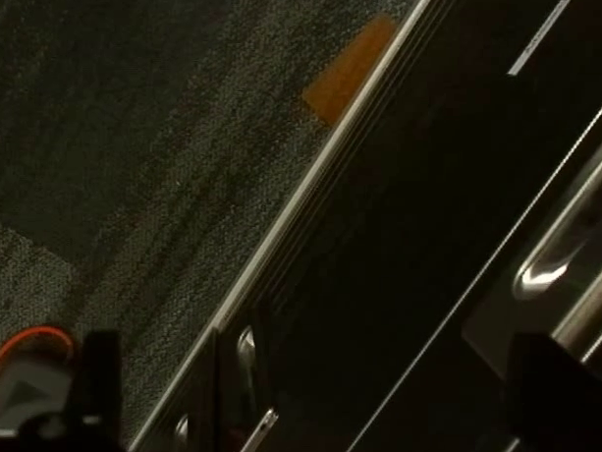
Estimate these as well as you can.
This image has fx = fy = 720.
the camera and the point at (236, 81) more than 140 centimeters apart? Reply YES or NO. NO
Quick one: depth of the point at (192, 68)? 84.8 centimeters
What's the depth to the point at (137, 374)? 93.5 centimeters
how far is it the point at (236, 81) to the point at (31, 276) 35.8 centimeters
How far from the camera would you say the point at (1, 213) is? 86.4 centimeters
